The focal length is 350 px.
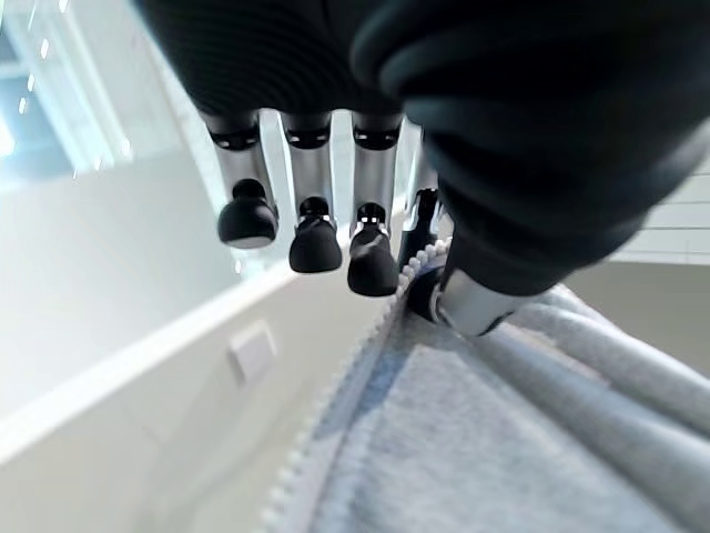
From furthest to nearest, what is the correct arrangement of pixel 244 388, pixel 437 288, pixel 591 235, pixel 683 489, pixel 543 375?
pixel 244 388
pixel 543 375
pixel 683 489
pixel 437 288
pixel 591 235

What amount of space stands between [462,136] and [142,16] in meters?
0.066

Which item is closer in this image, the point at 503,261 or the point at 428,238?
the point at 503,261

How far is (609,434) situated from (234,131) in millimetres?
198

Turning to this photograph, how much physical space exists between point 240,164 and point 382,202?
5.7cm

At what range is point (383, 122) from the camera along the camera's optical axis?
11.2cm

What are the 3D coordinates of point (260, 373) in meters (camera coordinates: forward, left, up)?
(0.626, 0.184, -0.156)

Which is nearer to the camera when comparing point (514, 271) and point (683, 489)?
point (514, 271)

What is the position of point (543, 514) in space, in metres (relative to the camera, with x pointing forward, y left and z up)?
(0.142, -0.074, -0.093)

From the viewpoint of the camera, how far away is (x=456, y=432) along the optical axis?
6.03 inches

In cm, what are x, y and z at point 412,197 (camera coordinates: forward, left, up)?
(15.1, -2.2, 3.9)

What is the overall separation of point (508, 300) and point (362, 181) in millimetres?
81

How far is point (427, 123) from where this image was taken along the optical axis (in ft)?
0.210

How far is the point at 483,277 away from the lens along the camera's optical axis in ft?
0.272

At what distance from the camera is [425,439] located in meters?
0.146

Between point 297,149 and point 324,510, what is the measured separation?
0.157m

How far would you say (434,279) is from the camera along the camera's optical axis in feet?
0.416

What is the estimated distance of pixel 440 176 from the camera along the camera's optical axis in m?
0.068

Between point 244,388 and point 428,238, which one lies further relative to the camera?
point 244,388

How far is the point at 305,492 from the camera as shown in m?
0.139

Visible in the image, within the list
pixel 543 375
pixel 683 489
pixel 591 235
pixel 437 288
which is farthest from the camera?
pixel 543 375

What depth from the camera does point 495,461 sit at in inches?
5.90
